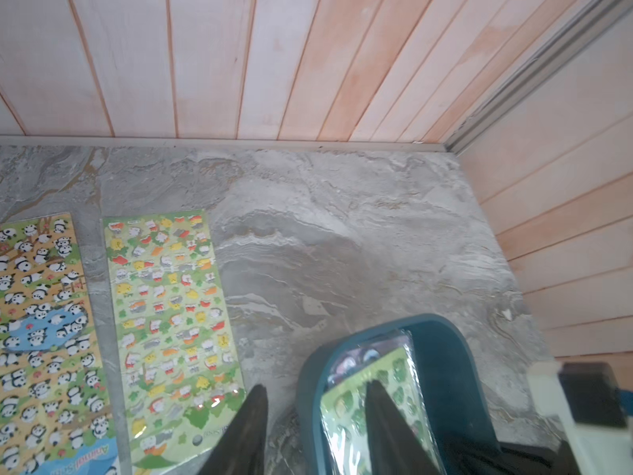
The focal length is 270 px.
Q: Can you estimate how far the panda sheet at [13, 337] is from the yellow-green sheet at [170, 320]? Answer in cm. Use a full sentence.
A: In the real scene, the yellow-green sheet at [170, 320] and the panda sheet at [13, 337] are separated by 10.9 cm, point to point.
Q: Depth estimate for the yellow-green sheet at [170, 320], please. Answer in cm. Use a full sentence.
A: From the lens, the yellow-green sheet at [170, 320] is about 25.3 cm away.
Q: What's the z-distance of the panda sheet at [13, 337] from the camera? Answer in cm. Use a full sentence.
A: The camera is separated from the panda sheet at [13, 337] by 20.7 cm.
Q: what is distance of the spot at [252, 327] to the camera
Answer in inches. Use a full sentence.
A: The distance from the camera to the spot at [252, 327] is 10.9 in.
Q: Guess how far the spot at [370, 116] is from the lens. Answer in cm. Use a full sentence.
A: Along the camera's viewing axis, the spot at [370, 116] is 44.2 cm out.
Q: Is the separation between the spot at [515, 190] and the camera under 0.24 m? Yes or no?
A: No
